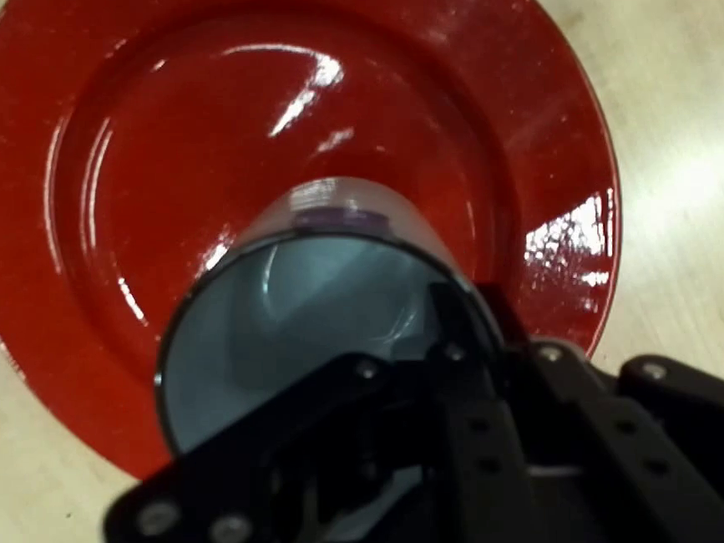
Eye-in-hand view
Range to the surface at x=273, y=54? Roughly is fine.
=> 231mm
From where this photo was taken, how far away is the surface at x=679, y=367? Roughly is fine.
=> 121mm
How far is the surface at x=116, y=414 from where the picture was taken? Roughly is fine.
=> 274mm
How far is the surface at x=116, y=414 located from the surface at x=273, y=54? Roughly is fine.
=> 170mm
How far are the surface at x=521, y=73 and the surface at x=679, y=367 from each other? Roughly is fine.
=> 126mm
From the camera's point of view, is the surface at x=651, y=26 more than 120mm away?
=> yes
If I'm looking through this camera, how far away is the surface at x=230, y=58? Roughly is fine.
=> 233mm
